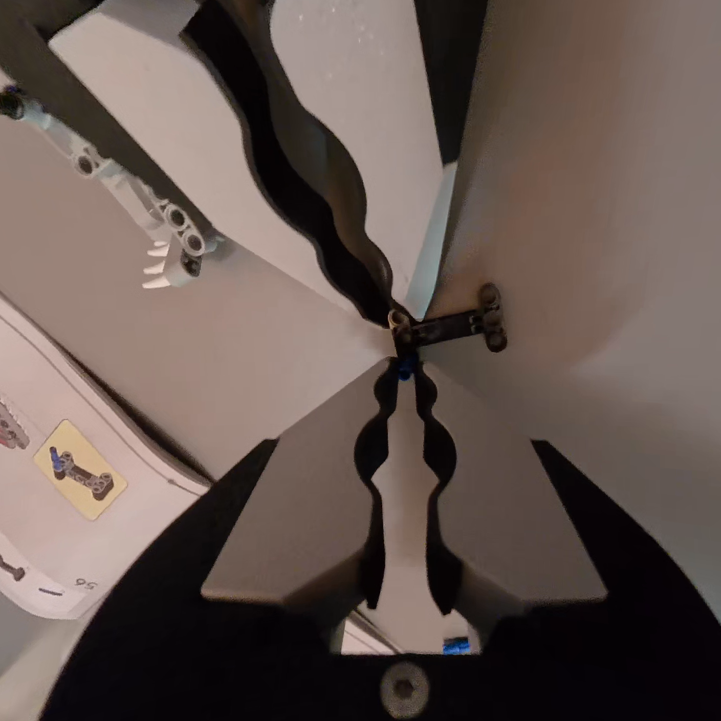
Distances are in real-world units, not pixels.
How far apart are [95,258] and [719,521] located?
269mm

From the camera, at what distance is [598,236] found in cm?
13.6

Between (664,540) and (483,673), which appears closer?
(483,673)

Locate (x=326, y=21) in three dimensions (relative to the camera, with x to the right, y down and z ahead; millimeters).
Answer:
(-5, -54, 76)

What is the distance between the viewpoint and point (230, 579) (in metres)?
0.065

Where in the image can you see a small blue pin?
[404, 369]

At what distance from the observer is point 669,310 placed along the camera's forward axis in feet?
0.447

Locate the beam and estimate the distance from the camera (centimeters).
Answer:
(449, 328), 14.8 centimeters

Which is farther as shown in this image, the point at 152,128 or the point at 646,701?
the point at 152,128

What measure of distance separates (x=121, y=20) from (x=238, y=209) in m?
0.036

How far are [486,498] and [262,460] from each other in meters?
0.049

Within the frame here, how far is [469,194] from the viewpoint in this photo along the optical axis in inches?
5.59

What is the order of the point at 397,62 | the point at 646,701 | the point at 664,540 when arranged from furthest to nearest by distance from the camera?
the point at 664,540
the point at 397,62
the point at 646,701

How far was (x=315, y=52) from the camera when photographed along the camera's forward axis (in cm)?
7.9

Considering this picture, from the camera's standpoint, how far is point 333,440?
9.6cm

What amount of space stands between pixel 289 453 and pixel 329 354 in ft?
0.249

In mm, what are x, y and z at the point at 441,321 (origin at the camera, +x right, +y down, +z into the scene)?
(30, -13, 148)

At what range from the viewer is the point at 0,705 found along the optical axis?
0.265 meters

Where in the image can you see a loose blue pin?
(456,647)

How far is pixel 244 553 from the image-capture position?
0.070 metres
